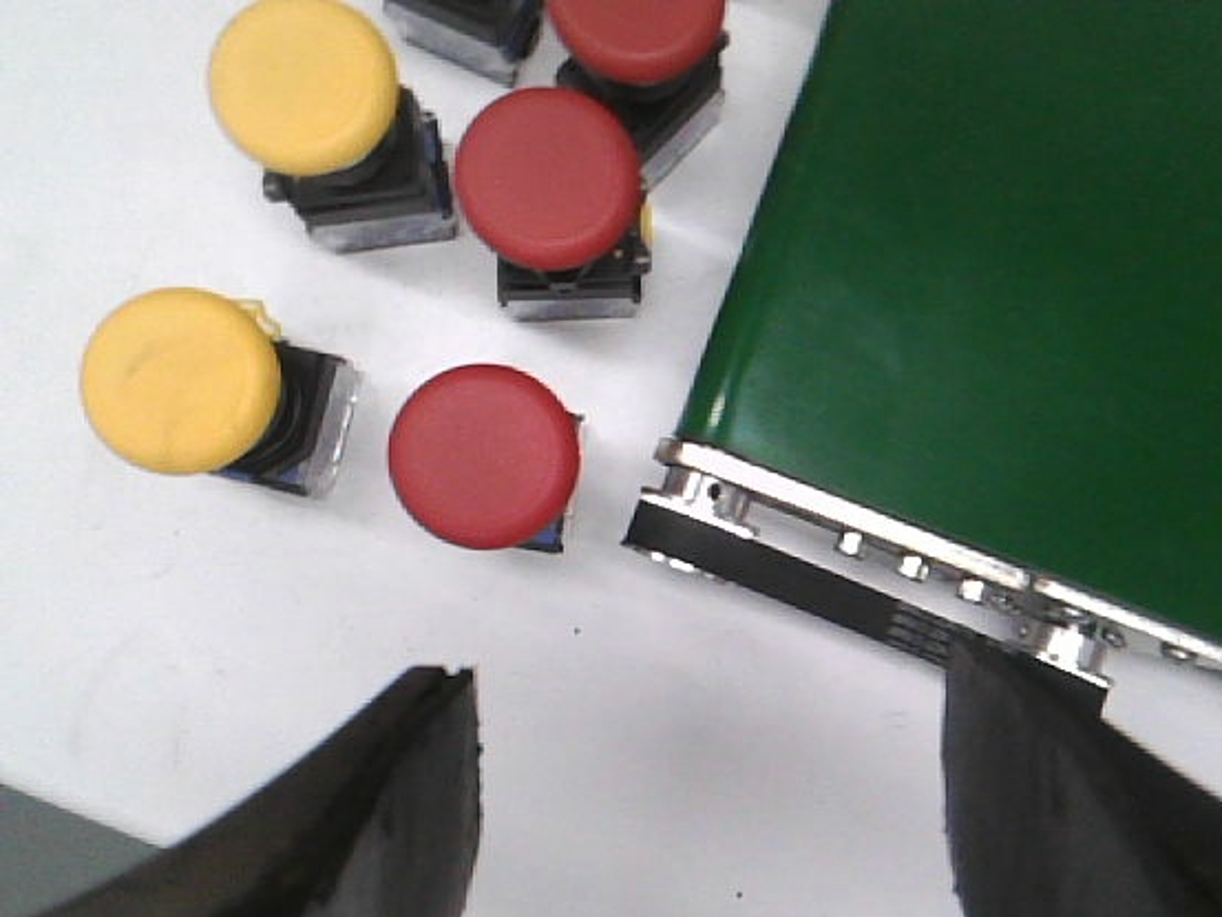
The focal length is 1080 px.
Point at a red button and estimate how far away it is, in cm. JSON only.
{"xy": [482, 443], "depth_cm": 21.8}
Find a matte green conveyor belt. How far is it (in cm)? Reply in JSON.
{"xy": [1068, 308], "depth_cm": 23.4}
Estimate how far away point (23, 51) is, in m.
0.295
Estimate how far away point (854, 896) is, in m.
0.291
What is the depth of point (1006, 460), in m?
0.230
